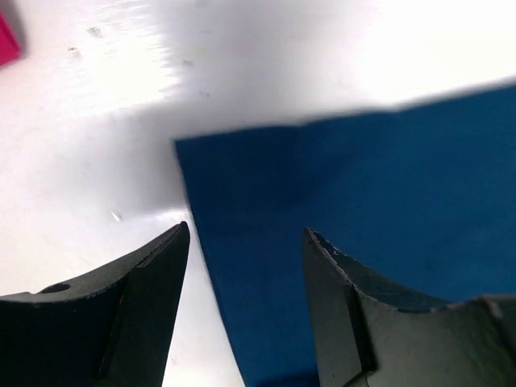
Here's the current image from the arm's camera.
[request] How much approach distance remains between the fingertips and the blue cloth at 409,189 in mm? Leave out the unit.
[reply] 43
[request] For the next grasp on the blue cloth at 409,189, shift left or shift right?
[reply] right
